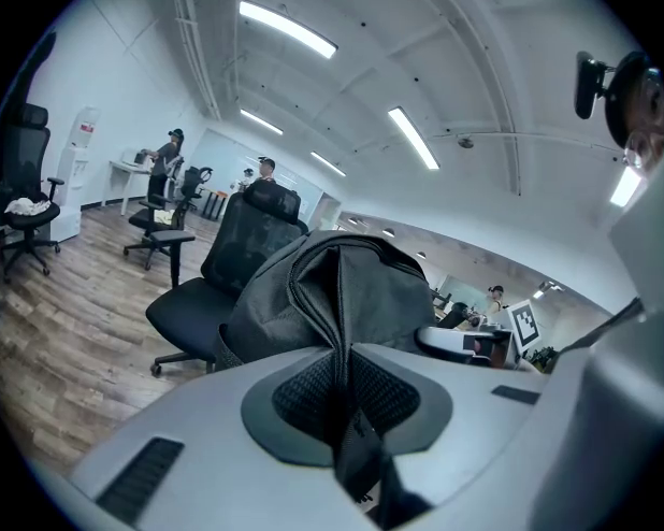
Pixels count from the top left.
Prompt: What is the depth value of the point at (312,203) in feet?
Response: 17.8 feet.

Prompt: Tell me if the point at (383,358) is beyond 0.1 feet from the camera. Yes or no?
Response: Yes.

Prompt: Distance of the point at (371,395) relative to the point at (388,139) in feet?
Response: 15.7 feet.

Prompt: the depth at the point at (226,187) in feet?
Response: 13.7 feet.

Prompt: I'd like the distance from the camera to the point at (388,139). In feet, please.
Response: 10.9 feet.

